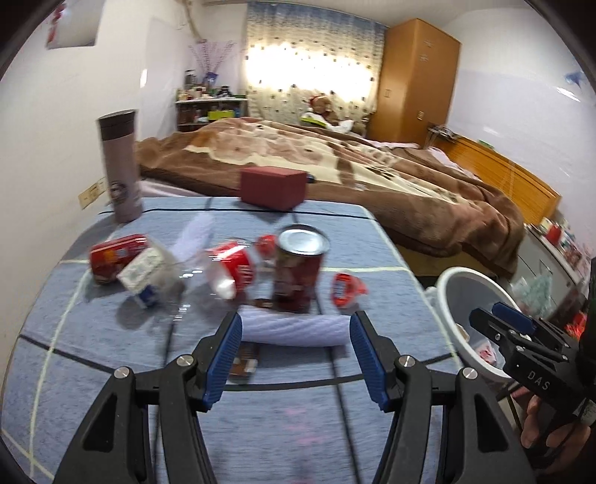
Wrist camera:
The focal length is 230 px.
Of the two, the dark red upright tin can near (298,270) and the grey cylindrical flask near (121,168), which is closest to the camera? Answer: The dark red upright tin can is nearer the lens.
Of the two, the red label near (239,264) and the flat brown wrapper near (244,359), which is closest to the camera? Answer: The flat brown wrapper is nearer the lens.
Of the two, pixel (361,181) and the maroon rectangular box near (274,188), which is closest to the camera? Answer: The maroon rectangular box near (274,188) is nearer the lens.
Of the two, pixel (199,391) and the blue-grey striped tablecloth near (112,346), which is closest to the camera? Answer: Pixel (199,391) is nearer the lens.
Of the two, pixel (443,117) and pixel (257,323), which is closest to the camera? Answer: Pixel (257,323) is nearer the lens.
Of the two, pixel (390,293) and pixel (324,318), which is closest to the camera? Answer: Pixel (324,318) is nearer the lens.
